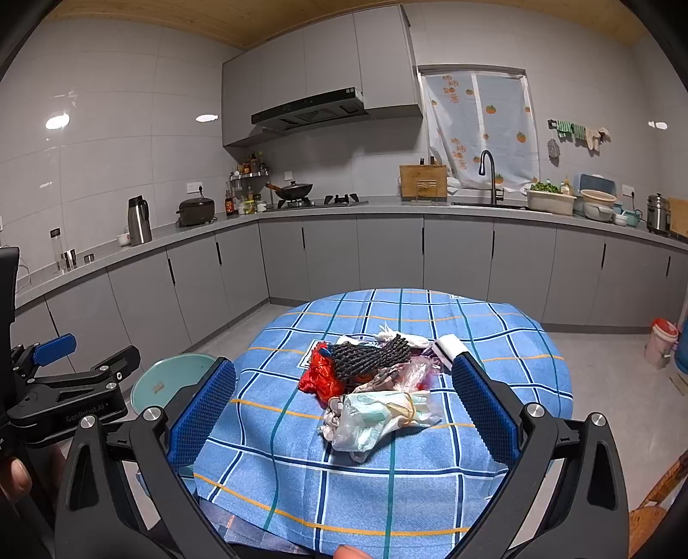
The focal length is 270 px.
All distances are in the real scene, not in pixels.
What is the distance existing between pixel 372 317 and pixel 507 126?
204.7cm

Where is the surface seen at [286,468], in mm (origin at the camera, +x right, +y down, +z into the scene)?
(-67, 230, 263)

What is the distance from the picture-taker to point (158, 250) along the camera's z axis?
3.945 feet

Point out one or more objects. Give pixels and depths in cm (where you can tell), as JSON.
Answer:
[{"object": "table", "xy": [495, 327], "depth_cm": 49.1}, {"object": "curtained window", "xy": [477, 129]}]

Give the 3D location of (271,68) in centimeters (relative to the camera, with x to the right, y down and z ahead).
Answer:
(-59.7, -183.2, 167.3)

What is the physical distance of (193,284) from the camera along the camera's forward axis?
146.5 cm

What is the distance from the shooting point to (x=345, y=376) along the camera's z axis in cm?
33.8

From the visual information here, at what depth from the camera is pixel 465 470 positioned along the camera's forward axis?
215mm

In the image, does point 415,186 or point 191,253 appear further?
point 415,186

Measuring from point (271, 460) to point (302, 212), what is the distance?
164.9 cm

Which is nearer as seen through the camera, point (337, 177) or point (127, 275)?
point (127, 275)

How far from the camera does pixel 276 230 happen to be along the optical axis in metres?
1.927

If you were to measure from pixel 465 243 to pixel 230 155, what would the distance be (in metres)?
2.224

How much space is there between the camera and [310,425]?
1.030 feet

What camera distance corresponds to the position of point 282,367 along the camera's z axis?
1.465 ft

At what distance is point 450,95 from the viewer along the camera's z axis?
1646 mm

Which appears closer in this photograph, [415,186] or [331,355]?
[331,355]

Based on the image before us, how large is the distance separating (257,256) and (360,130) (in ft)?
4.399
